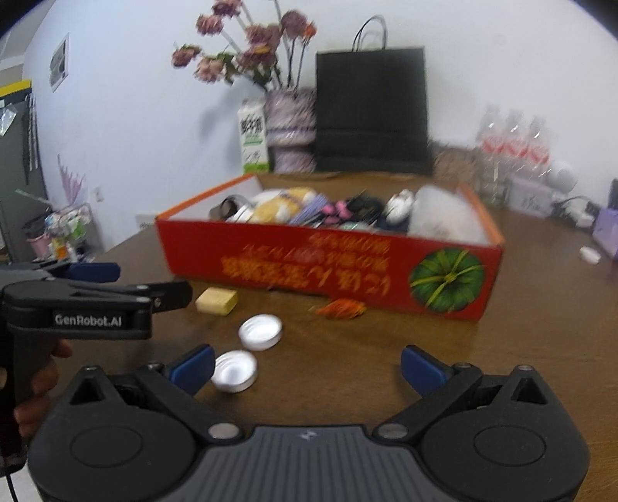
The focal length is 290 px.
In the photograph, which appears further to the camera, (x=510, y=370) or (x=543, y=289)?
(x=543, y=289)

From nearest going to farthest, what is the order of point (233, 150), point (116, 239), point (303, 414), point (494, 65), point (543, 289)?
point (303, 414)
point (543, 289)
point (494, 65)
point (233, 150)
point (116, 239)

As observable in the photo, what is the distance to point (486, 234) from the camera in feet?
0.675

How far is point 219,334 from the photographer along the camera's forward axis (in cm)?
22.2

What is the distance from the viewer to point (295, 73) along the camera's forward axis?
1.804ft

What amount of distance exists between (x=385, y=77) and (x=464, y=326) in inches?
20.67

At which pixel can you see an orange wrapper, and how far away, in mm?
(342, 308), 225 mm

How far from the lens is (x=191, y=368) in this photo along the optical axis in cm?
10.5

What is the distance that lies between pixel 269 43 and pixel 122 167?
101.5 cm

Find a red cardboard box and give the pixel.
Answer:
(328, 266)

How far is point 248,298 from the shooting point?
26.2cm

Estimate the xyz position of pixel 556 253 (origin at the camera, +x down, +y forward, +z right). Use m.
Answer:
(-0.037, 0.307, 0.363)

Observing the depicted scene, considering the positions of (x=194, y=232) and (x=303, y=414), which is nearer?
(x=303, y=414)

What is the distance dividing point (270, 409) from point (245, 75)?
707 mm

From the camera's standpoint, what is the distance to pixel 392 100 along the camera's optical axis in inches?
19.35

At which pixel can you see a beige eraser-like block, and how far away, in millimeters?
(216, 301), 240 millimeters

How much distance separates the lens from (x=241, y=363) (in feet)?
0.611

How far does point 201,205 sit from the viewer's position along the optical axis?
333mm

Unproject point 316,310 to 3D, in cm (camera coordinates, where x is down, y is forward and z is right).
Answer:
(2.6, 24.1, 0.5)

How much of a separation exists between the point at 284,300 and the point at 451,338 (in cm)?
14.6
